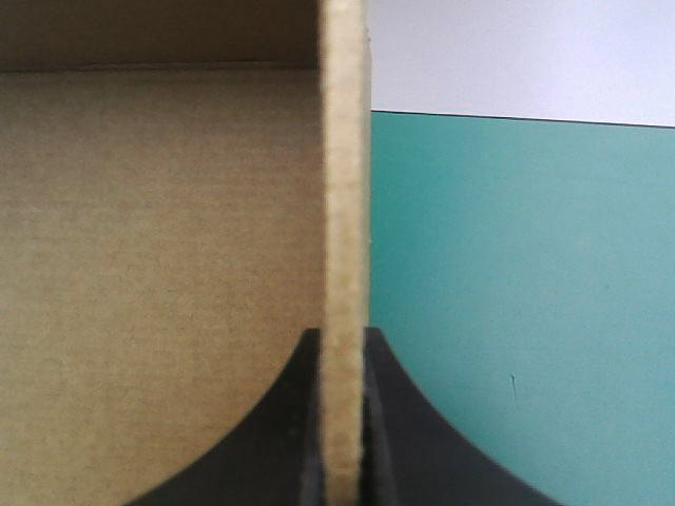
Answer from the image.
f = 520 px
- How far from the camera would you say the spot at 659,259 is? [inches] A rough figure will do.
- 13 in, roughly.
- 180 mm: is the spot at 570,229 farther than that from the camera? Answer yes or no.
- Yes
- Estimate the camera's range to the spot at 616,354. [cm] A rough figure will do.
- That's 32 cm.
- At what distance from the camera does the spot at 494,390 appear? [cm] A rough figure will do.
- 33 cm.
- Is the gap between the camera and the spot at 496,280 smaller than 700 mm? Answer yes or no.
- Yes
